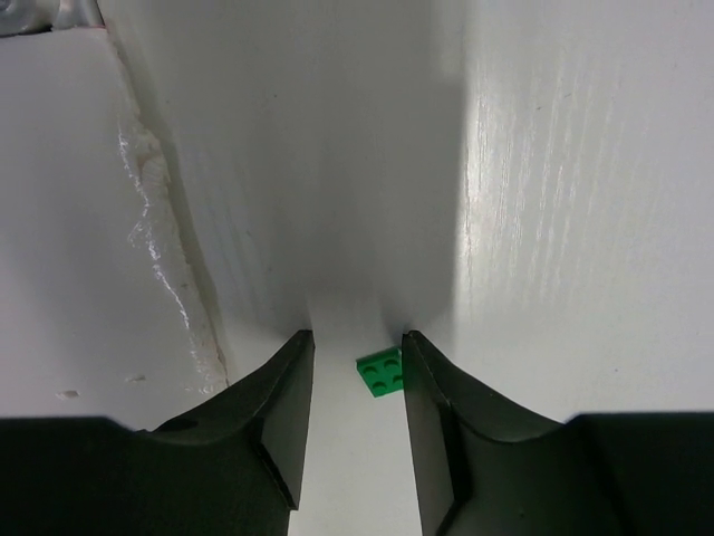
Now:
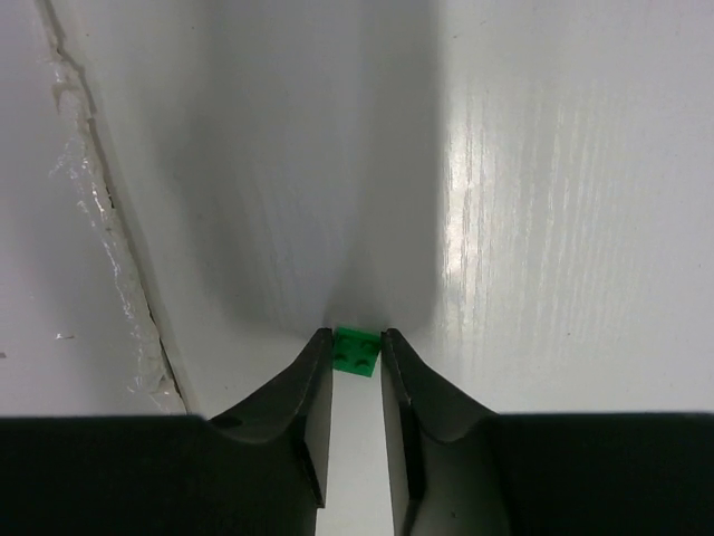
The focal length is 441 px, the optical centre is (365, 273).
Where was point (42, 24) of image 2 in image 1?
[128, 97]
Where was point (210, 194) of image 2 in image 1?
[286, 252]
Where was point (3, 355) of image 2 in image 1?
[75, 393]
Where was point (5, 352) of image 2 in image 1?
[76, 391]
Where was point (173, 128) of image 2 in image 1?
[253, 192]
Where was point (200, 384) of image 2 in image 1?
hidden
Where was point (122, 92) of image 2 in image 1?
[203, 158]
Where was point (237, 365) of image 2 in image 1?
hidden
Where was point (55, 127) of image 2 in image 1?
[136, 194]
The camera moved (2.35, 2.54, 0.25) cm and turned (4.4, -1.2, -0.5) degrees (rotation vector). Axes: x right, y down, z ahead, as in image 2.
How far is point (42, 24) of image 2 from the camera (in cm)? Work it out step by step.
In image 1: (128, 97)
Lens distortion: small
Corrected for the turn = (128, 97) rotated by (-4.4, 1.2, 0.5) degrees = (147, 135)
Shift in y = 135 − 24 = 111 px
Pixels from centre = 135 − 273 = -138 px
Depth = (focal length × move down − pixels from centre × move ahead) / shift = (441 × 2.54 − (-138) × 0.25) / 111 = (1120.14 − (-34.5)) / 111 = 1154.64 / 111 = 10.4 cm
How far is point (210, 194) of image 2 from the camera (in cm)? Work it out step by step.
In image 1: (286, 252)
Lens distortion: small
Corrected for the turn = (286, 252) rotated by (-4.4, 1.2, 0.5) degrees = (296, 285)
Shift in y = 285 − 194 = 91 px
Pixels from centre = 285 − 273 = 12 px
Depth = (focal length × move down − pixels from centre × move ahead) / shift = (441 × 2.54 − 12 × 0.25) / 91 = (1120.14 − 3) / 91 = 1117.14 / 91 = 12.3 cm
